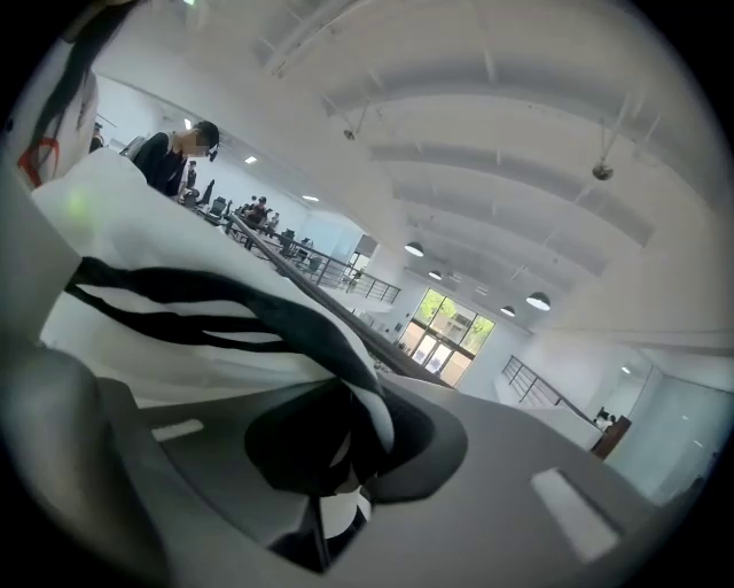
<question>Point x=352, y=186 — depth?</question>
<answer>4.177 metres</answer>
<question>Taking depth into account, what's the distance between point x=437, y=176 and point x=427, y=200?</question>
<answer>1.186 metres</answer>
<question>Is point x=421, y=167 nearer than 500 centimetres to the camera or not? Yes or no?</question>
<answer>Yes</answer>
